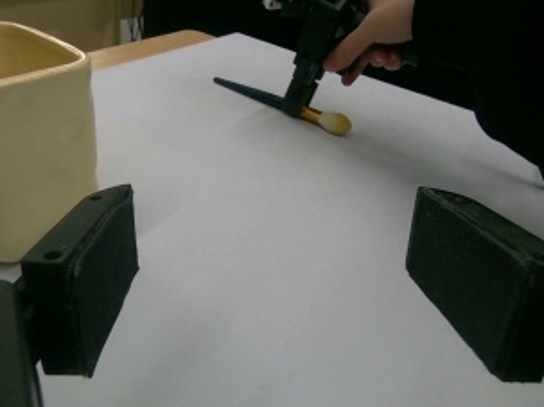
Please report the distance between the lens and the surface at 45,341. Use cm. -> 6.7
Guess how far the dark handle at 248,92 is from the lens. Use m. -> 0.475
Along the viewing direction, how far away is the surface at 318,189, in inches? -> 13.8
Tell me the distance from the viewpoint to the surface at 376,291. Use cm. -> 26.9
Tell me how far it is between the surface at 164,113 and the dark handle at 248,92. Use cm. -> 11.9
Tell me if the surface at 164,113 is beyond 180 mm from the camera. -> yes
